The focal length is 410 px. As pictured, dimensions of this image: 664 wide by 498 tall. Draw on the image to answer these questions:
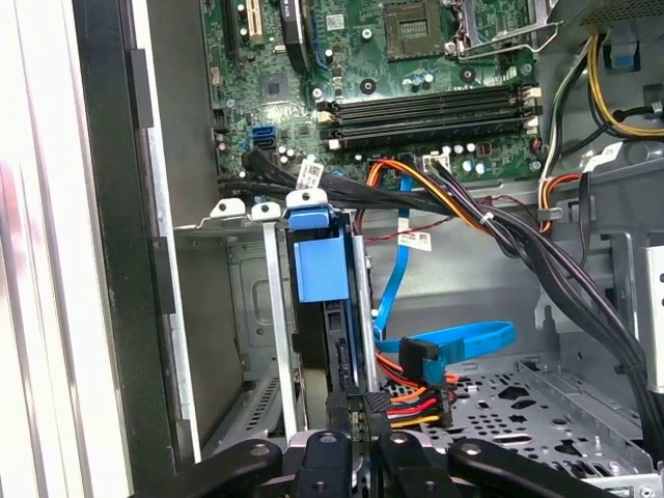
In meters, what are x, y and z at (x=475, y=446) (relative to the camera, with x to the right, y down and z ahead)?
(0.039, 0.051, 0.108)

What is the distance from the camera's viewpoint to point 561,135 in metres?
0.31

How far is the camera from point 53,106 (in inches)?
13.48

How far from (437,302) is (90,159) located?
0.26 metres

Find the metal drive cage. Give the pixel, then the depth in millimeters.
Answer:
(244, 343), 335 millimeters

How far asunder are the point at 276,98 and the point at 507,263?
223mm

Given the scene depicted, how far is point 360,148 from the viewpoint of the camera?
0.31m

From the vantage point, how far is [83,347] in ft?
1.14

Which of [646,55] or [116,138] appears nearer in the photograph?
[116,138]

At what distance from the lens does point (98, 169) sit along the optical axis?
0.16 m

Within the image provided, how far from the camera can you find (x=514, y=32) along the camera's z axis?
294 mm

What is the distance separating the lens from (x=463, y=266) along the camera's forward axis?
1.085ft

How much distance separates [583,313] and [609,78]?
0.22 m

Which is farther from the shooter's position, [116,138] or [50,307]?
[50,307]

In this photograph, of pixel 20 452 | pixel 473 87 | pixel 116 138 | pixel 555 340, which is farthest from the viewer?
pixel 20 452

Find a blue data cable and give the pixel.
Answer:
(457, 336)

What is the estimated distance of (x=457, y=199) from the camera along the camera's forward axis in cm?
26.1

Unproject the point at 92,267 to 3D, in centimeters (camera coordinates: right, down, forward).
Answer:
(-20.0, 1.1, 34.5)

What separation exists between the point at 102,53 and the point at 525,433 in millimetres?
276
